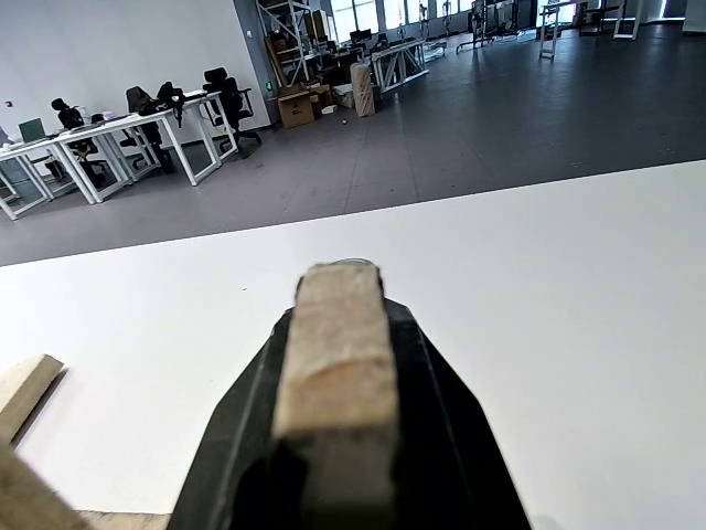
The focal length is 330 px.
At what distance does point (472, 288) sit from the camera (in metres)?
0.259

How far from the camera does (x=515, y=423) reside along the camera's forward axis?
170 millimetres

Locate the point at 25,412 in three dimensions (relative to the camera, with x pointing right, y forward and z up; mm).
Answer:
(-235, 239, -92)

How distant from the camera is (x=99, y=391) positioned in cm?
25.5

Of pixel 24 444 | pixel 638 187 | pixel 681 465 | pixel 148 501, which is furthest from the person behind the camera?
pixel 638 187

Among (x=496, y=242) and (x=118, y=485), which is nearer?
(x=118, y=485)

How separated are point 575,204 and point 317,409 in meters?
0.358

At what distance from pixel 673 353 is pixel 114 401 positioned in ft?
1.173

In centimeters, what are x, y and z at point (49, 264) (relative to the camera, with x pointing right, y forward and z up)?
(-43.8, 48.5, 3.1)

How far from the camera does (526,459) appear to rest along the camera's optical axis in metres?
0.155

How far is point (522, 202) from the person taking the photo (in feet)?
1.140

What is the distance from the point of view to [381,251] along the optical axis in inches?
12.94

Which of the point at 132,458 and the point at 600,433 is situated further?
the point at 132,458

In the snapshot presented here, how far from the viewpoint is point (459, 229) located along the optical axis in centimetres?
33.3

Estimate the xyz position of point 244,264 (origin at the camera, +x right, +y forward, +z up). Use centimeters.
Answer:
(-11.6, 36.5, 2.3)

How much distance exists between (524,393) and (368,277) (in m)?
0.147

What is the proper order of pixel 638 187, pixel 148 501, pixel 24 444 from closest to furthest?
pixel 148 501
pixel 24 444
pixel 638 187

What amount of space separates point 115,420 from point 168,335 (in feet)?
0.264

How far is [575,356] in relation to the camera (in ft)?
0.638

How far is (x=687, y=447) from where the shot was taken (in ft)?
0.475

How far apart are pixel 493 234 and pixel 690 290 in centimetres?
14.0

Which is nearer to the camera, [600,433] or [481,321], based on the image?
[600,433]

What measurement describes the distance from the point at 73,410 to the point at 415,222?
1.106ft
